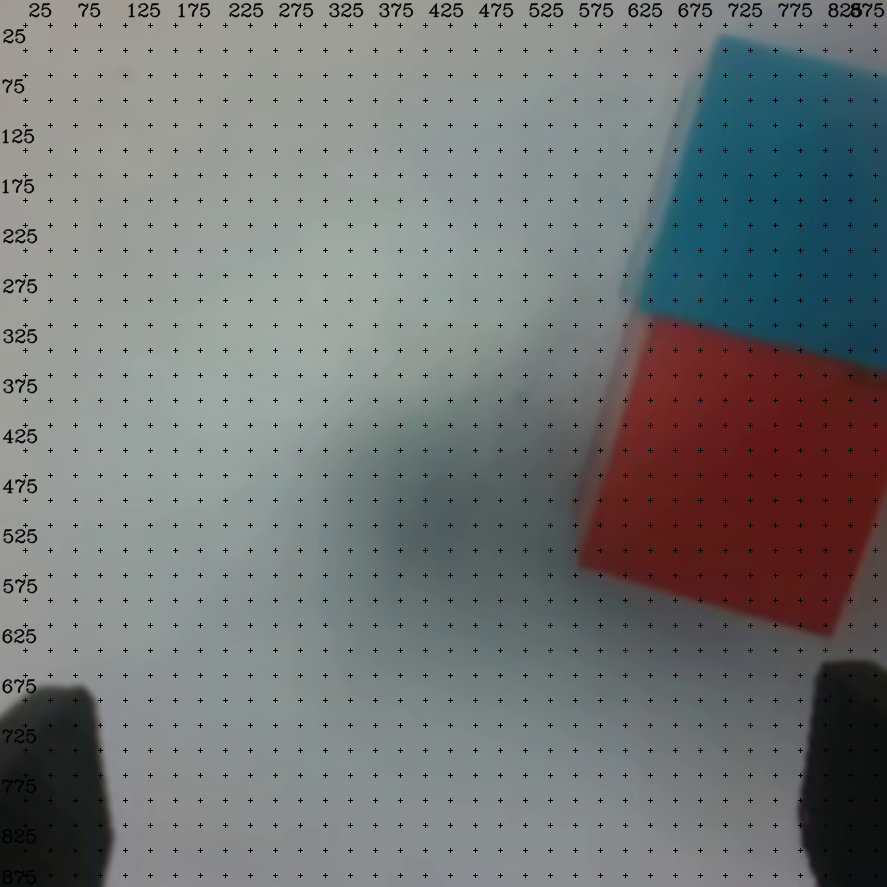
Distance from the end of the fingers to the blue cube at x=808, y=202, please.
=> 0.10 m
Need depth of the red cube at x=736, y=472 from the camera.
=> 0.17 m
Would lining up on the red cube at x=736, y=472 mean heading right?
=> yes
